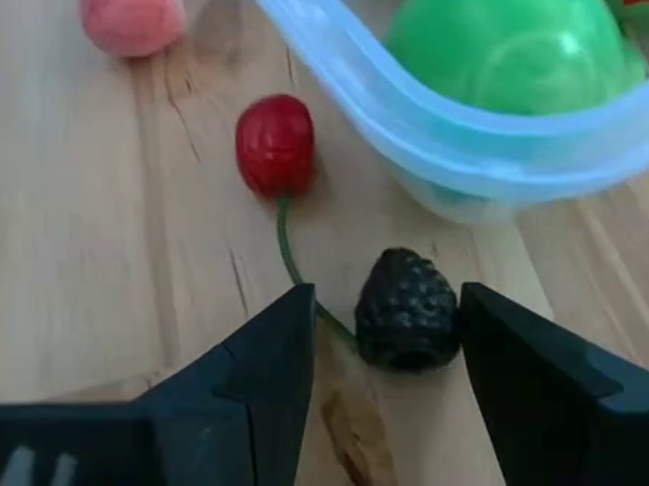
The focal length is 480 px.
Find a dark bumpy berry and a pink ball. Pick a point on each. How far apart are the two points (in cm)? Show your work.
Dark bumpy berry: pixel (406, 308), depth ≈ 10.2 cm
Pink ball: pixel (132, 6), depth ≈ 13.3 cm
Offset in the image plane ≈ 10.7 cm
Depth offset = 13.3 − 10.2 = 3.1 cm
Total distance = √(offset in the image plane² + depth offset²) = √(10.7² + 3.1²) = 11.1 cm
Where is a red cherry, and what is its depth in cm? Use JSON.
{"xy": [276, 145], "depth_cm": 11.6}
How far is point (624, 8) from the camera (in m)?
0.107
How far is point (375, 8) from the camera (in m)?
0.148
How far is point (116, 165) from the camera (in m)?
0.138
